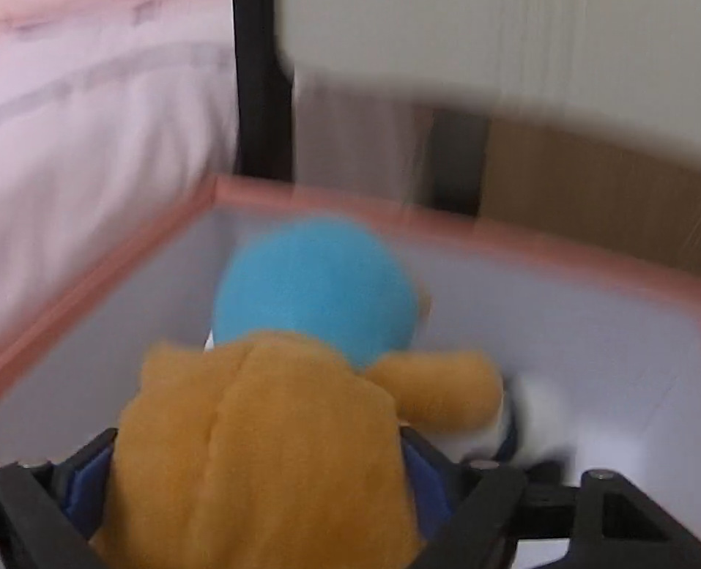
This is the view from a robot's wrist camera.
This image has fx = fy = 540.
(1) Could you work out the distance between point column 42, row 175 and point column 541, row 428 in centimeters?
Solution: 28.5 centimetres
(2) Could you work out the distance between point column 473, row 232 and point column 582, row 20 in centimeters?
Solution: 12.7 centimetres
(3) Could you work out the distance between point column 515, row 302 and point column 595, row 314 in centimeters?
Solution: 4.5 centimetres
(4) What is the depth value of point column 559, row 384 in centimeters?
Solution: 30.0 centimetres
(5) What depth would a depth sensor at the camera report for point column 595, row 314 in centimeters?
Solution: 27.2 centimetres
(6) What's the camera depth reading for point column 515, row 302 in centimeters?
Solution: 28.7 centimetres
(7) what depth is point column 473, row 232 at
I need it in centimeters.
Solution: 28.6 centimetres
